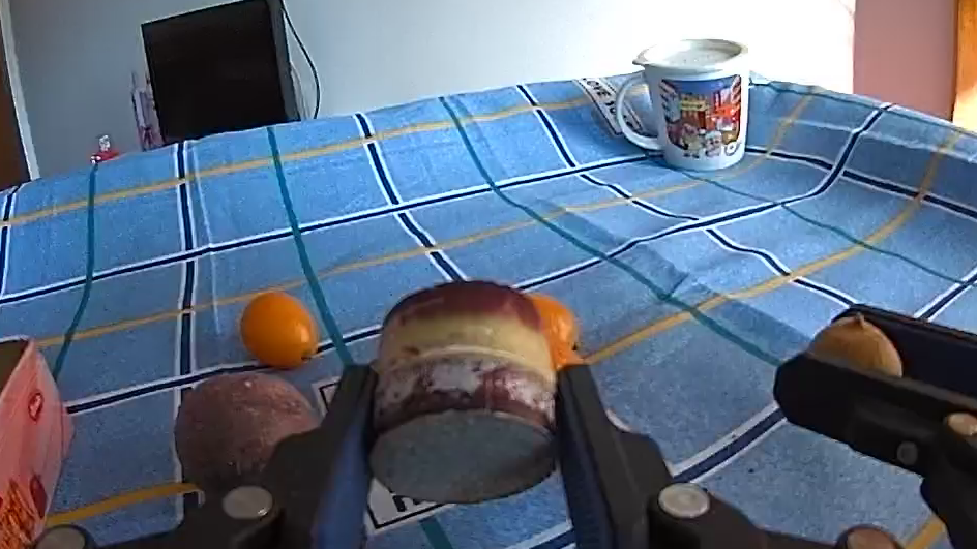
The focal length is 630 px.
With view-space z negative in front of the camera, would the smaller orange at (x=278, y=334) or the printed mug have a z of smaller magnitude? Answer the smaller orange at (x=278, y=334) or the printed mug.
the smaller orange
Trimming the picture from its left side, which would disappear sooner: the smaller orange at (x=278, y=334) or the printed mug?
the smaller orange
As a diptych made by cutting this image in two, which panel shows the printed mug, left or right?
right
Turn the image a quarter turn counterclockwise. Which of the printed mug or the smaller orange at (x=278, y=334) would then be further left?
the printed mug
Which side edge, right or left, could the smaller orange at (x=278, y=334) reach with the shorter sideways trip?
left
